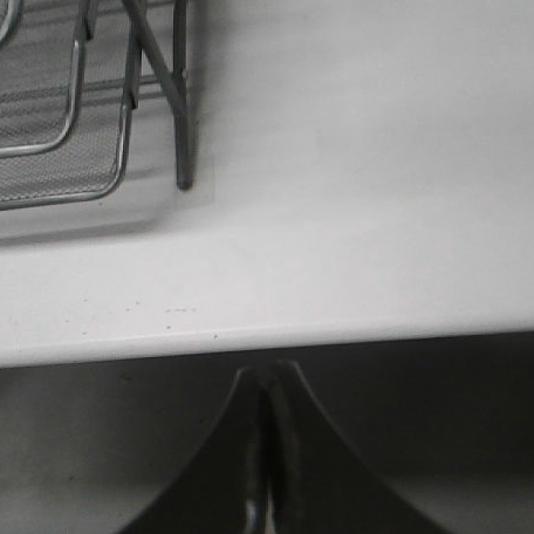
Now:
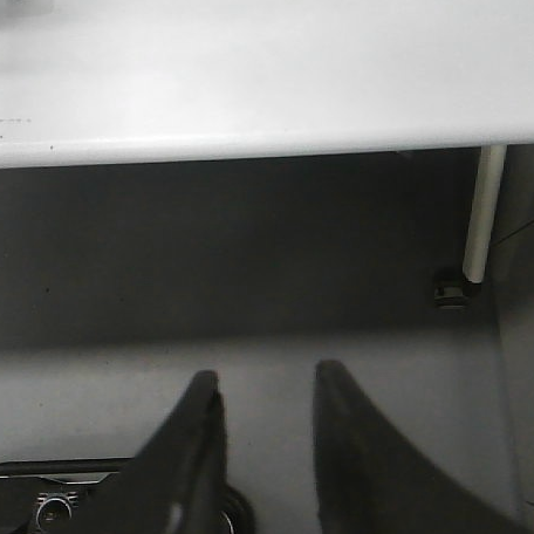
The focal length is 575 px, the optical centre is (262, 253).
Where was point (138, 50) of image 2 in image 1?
[294, 233]
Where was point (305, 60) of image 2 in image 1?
[470, 230]
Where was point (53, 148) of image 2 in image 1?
[217, 336]
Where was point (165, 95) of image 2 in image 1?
[323, 277]
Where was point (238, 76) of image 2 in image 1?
[398, 252]
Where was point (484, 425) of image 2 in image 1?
out of view
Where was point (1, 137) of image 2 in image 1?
[168, 328]
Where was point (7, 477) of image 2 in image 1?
out of view
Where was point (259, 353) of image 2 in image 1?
[422, 496]
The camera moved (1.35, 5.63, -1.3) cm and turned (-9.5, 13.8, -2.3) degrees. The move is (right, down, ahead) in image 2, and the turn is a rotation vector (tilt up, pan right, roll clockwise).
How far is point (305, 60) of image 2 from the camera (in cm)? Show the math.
In image 1: (470, 230)
Lens distortion: small
Without the rotation = (470, 230) rotated by (9.5, -13.8, 2.3) degrees = (328, 142)
Parallax in y = 142 - 60 = 82 px
Pixels from centre = 142 - 253 = -111 px
Depth = (focal length · move down - pixels from centre · move ahead) / parallax = (575 · 5.63 - (-111) · (-1.3)) / 82 = (3237.25 - 144.3) / 82 = 3092.95 / 82 = 37.7 cm
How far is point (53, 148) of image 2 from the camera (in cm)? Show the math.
In image 1: (217, 336)
Lens distortion: small
Without the rotation = (217, 336) rotated by (9.5, -13.8, 2.3) degrees = (72, 237)
Parallax in y = 237 - 148 = 89 px
Pixels from centre = 237 - 253 = -16 px
Depth = (focal length · move down - pixels from centre · move ahead) / parallax = (575 · 5.63 - (-16) · (-1.3)) / 89 = (3237.25 - 20.8) / 89 = 3216.45 / 89 = 36.1 cm
